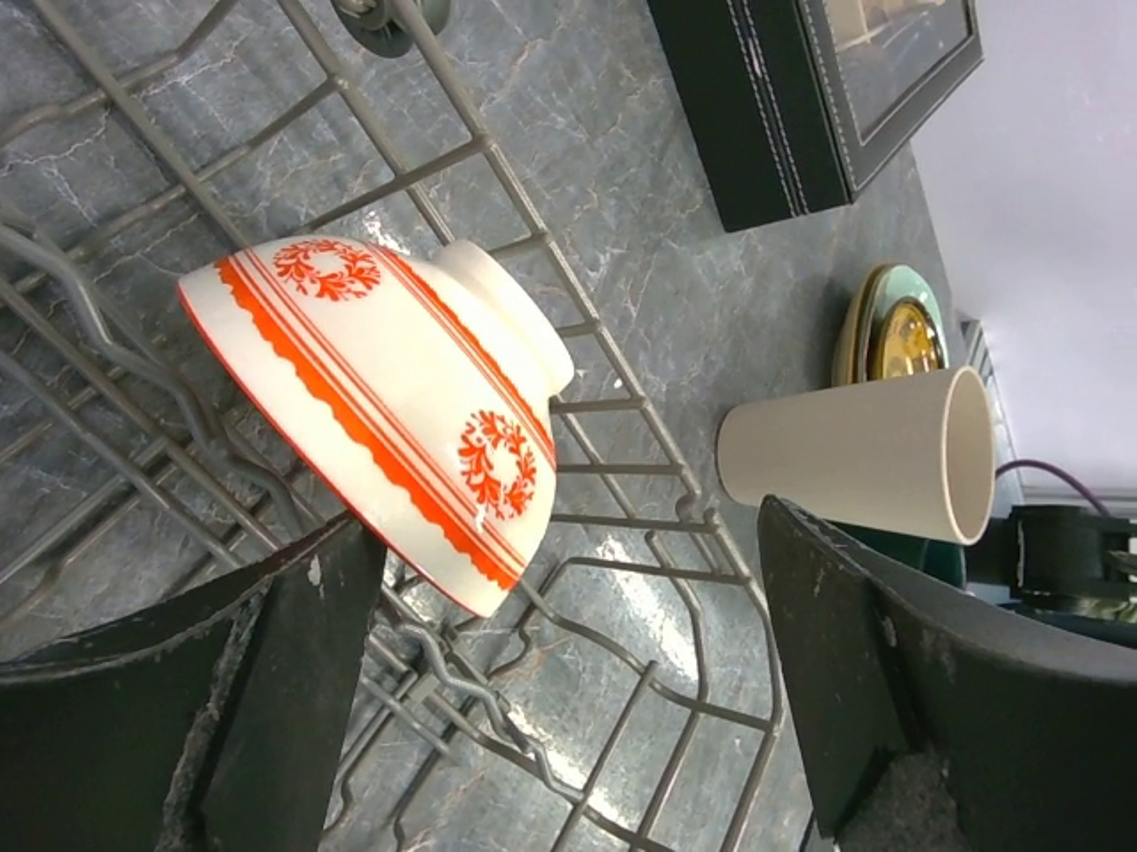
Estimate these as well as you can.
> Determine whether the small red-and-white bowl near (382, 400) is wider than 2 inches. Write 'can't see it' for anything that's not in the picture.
yep
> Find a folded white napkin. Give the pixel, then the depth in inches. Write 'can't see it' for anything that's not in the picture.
can't see it
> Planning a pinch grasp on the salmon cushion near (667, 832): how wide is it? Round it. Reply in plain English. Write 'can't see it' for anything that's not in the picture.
can't see it
